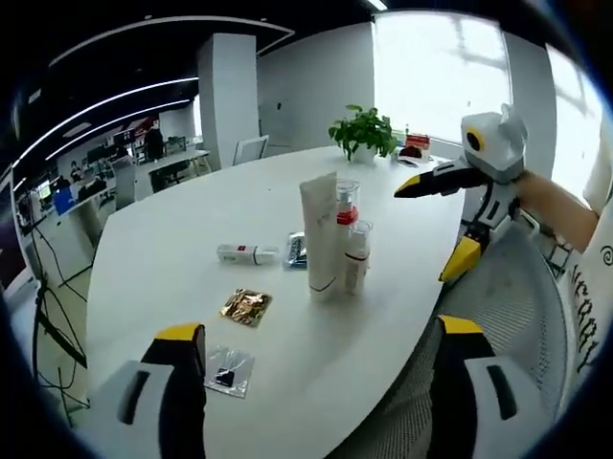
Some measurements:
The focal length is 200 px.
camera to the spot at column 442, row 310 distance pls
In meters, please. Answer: About 0.25 m
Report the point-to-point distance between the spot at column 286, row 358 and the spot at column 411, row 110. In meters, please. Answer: About 2.59 m
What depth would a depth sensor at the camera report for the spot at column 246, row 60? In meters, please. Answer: About 2.10 m
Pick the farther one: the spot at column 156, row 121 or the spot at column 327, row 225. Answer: The spot at column 156, row 121
